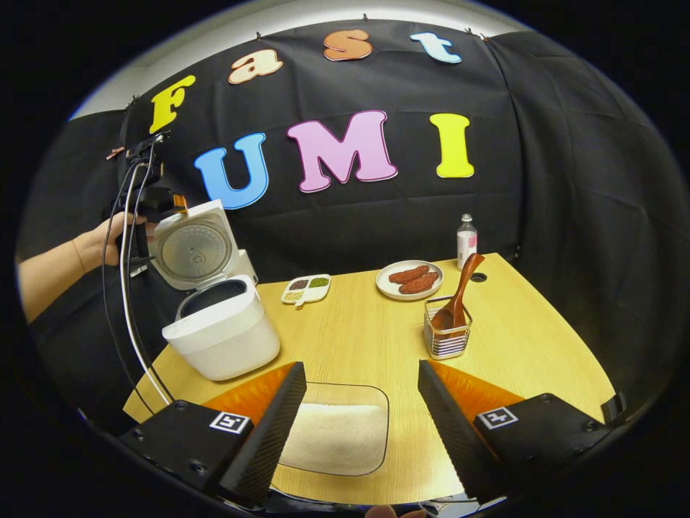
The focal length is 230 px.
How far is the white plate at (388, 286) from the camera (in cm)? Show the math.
True span ~ 20.3 cm
Edge pixels: (376, 280), (442, 280)
Span in the image = 442 - 376 = 66 px
Distance = focal length * true span / span in the image = 230 * 20.3 / 66 = 70.7 cm
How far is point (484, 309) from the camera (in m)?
0.50
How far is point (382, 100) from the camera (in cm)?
61.9
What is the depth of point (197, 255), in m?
0.50
